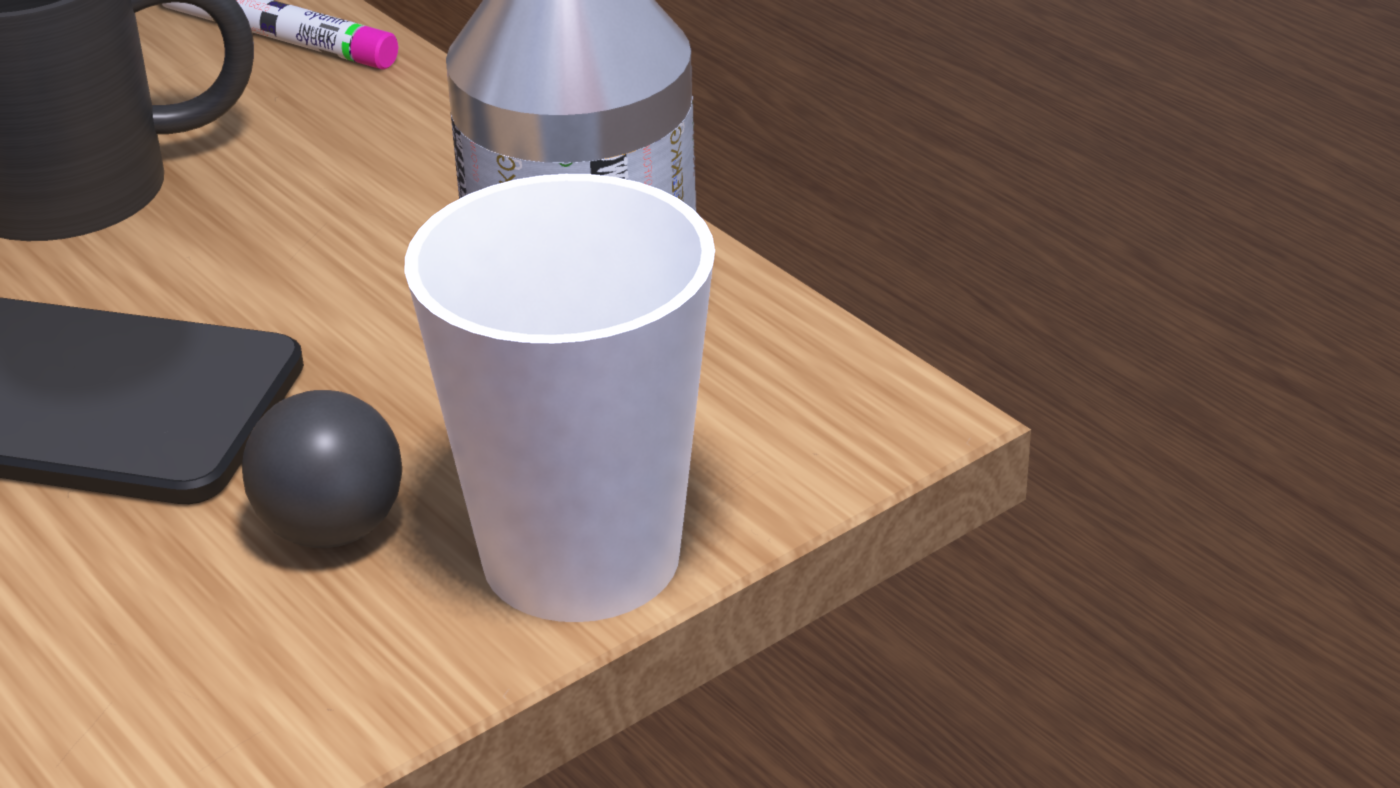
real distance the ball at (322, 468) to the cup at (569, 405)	9cm
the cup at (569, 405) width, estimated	7cm
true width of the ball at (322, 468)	4cm
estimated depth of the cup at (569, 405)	56cm
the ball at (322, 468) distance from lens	61cm
